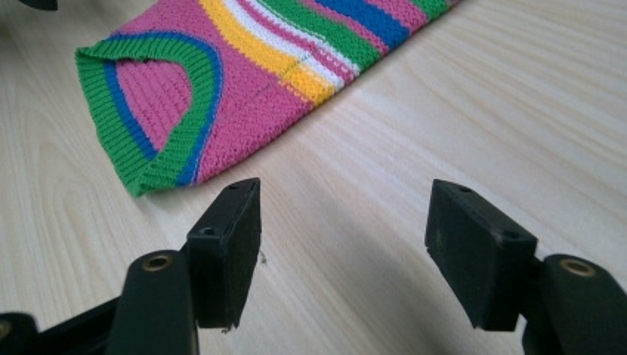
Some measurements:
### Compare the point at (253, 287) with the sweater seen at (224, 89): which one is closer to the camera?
The point at (253, 287).

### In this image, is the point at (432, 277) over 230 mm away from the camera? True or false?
False.

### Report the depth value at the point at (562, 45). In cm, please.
14.9 cm, roughly.

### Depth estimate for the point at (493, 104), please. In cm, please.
14.5 cm, roughly.

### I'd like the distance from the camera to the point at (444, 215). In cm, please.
Maybe 8.9 cm.

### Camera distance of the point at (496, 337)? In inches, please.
The point at (496, 337) sits about 4.1 in away.

